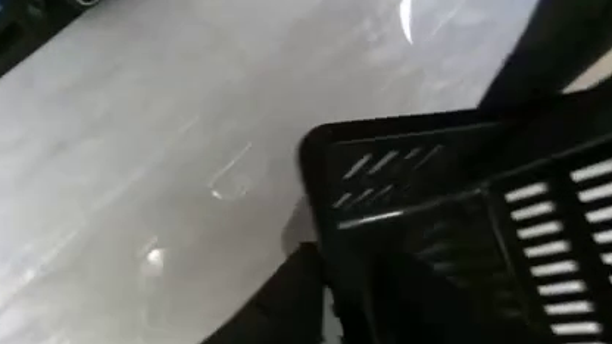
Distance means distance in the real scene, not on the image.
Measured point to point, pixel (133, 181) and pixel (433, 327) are 135 mm apart.
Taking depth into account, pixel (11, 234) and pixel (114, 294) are 41 mm apart.
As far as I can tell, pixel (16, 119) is 170 mm from the camera.
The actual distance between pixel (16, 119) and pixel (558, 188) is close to 191 mm.
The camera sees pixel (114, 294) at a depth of 170 mm.
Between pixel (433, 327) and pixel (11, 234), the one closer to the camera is pixel (433, 327).
